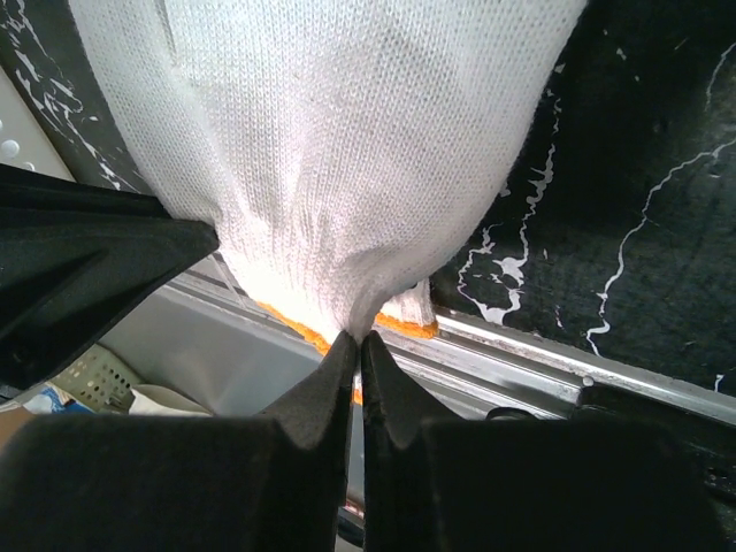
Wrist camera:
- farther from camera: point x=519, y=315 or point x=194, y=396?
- point x=194, y=396
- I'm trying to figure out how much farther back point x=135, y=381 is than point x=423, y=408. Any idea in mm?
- 663 millimeters
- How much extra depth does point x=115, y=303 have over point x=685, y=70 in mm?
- 68 millimeters
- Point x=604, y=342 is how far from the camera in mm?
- 153 millimeters
